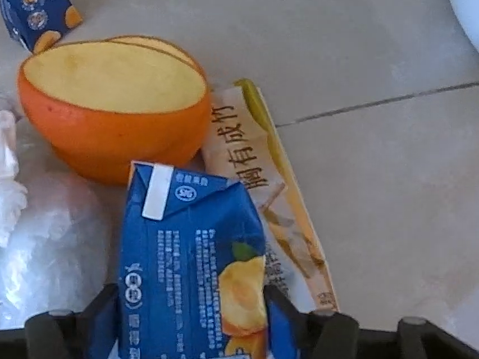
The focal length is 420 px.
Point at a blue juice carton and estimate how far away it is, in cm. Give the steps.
Location: (191, 267)
Edge pixels: (119, 286), (262, 285)
Span in pixels = sqrt((262 - 119)**2 + (286 - 285)**2) = 143 px
Actual span ~ 4.8 cm
Distance = focal length * actual span / span in pixels = 420 * 4.8 / 143 = 14.1 cm
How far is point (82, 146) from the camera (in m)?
0.147
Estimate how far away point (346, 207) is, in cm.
19.1
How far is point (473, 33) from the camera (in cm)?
22.2
